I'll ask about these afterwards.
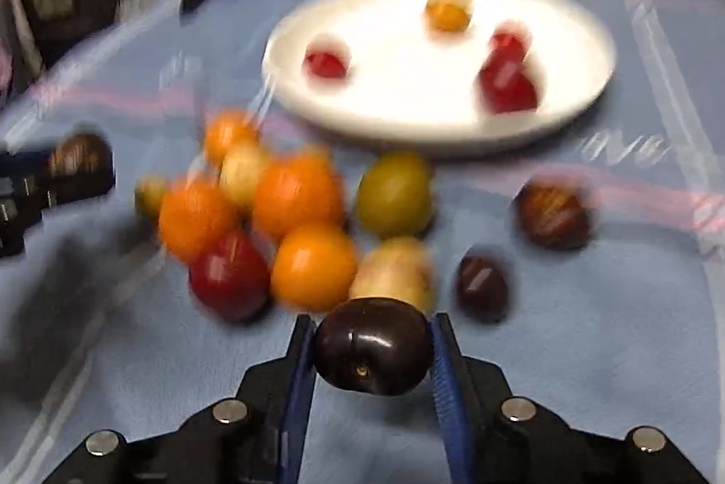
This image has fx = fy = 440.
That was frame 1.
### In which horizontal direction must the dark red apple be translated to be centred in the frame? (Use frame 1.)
right

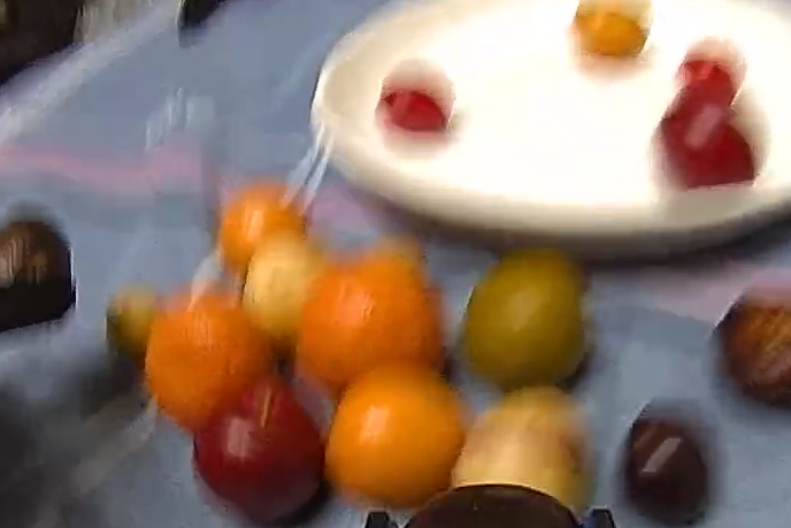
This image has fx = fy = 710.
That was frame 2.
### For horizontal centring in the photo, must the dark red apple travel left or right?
right

